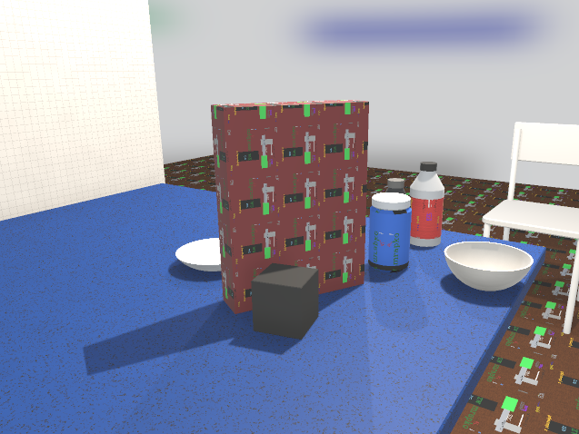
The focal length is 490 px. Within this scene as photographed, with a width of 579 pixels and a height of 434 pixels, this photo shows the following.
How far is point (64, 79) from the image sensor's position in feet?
3.902

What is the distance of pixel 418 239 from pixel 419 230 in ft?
0.058

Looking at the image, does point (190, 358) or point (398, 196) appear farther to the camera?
point (398, 196)

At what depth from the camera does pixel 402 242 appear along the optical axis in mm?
771

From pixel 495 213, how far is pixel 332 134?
5.953ft

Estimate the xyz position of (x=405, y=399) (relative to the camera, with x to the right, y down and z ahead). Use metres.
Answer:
(0.115, 0.181, 0.481)

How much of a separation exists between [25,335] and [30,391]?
132mm

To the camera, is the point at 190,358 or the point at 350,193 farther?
the point at 350,193

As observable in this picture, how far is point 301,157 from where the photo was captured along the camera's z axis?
2.127 feet

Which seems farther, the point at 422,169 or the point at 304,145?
the point at 422,169

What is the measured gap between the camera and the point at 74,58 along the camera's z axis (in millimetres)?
1202

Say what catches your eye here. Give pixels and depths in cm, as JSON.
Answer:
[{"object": "jar", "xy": [389, 231], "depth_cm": 76.4}, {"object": "box", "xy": [284, 300], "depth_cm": 58.9}, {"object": "bowl", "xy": [487, 261], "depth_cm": 77.7}]

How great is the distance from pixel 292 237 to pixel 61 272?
1.337ft

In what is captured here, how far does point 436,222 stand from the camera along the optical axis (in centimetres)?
89.2

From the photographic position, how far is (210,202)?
1.247m

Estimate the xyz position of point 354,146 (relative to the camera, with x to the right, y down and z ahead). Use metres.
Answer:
(0.091, -0.097, 0.680)

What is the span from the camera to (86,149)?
4.136 ft

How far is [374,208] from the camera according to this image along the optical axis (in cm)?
77.6
